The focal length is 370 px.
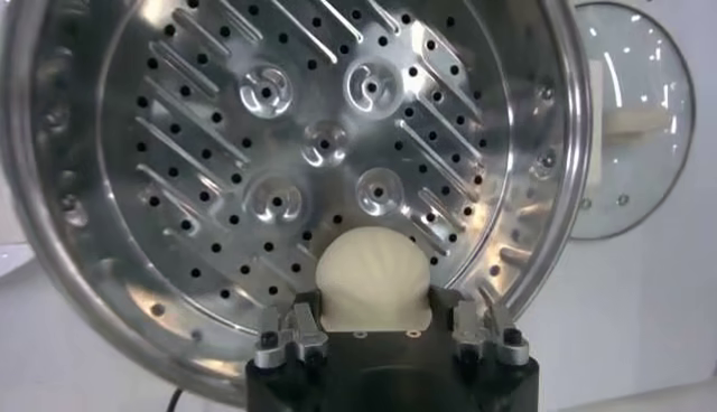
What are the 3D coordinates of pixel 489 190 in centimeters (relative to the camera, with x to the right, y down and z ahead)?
(9.6, -1.6, 27.9)

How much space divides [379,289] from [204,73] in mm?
179

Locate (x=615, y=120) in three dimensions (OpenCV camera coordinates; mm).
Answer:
(267, -97, 384)

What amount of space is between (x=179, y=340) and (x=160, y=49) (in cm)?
17.8

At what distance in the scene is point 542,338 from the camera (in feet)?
1.574

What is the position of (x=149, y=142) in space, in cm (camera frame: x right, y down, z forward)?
(-13.8, -4.5, 23.8)

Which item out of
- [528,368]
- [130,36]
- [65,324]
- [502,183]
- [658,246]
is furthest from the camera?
[658,246]

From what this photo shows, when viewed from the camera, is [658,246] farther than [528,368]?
Yes

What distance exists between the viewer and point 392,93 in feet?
0.856

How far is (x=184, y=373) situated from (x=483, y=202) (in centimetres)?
22.4

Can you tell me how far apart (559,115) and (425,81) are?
92mm

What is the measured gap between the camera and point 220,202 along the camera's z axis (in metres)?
0.252

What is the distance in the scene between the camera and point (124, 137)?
23.2 cm

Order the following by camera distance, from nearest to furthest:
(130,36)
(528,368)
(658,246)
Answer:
1. (528,368)
2. (130,36)
3. (658,246)

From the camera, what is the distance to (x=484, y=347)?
0.156m

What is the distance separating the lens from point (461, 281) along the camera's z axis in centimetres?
27.7

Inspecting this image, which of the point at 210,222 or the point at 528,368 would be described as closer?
the point at 528,368

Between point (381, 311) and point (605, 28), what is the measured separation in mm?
448

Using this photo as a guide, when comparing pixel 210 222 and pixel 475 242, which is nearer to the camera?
pixel 210 222

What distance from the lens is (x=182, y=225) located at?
24.9 centimetres

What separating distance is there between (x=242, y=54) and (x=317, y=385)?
0.207 m

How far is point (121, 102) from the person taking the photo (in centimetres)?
22.9

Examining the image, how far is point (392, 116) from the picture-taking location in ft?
0.862
